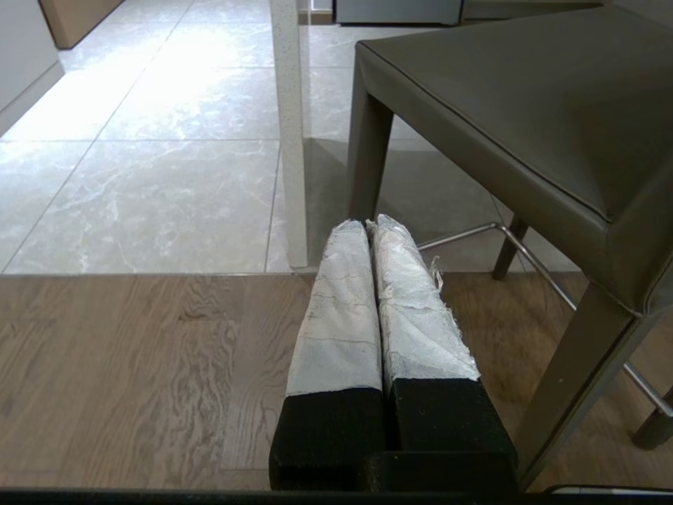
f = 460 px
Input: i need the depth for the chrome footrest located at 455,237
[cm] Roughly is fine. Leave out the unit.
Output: 102
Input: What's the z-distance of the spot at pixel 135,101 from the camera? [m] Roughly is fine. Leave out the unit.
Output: 1.59
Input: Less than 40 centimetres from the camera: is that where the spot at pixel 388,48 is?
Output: no
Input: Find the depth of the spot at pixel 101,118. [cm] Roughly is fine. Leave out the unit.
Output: 150
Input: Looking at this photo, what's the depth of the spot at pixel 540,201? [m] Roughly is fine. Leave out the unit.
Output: 0.35
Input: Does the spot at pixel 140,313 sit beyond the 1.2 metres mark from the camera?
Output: no
